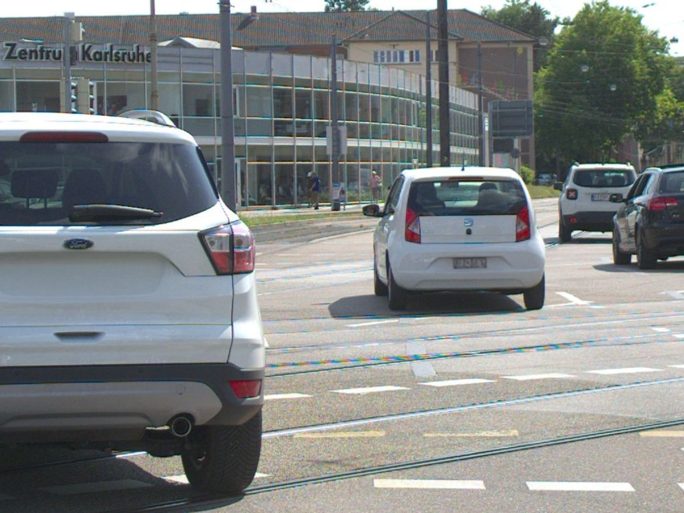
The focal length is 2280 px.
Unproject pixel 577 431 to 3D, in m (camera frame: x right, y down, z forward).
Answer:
(1.28, 0.94, 12.44)

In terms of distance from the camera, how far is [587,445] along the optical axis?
1191 cm

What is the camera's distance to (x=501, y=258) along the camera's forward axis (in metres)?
22.8

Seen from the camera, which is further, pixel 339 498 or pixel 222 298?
pixel 339 498

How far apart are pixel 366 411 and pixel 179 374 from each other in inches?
191

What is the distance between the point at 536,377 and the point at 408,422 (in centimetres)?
267

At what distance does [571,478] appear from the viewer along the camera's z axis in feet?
35.4

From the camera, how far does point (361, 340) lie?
1946 centimetres

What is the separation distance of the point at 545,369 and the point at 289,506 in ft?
22.2

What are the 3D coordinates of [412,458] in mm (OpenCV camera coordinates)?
(349, 994, 11315)

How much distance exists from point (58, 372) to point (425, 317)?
46.4ft

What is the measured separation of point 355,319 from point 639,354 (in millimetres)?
5530

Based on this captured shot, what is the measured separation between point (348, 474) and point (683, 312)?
12.4 metres

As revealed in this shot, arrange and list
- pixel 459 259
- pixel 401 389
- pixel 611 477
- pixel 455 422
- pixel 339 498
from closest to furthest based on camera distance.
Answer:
pixel 339 498 → pixel 611 477 → pixel 455 422 → pixel 401 389 → pixel 459 259

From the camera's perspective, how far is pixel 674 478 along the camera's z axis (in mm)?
10829

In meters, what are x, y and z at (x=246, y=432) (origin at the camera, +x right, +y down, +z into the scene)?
(-0.38, 0.69, 8.98)

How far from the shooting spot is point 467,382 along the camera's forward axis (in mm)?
15289

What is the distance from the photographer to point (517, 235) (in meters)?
22.9

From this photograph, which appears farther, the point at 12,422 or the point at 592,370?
the point at 592,370

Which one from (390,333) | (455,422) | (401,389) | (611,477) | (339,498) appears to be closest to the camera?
(339,498)

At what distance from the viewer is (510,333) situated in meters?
20.2

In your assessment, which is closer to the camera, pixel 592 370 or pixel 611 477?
pixel 611 477

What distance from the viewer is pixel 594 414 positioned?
43.6 ft
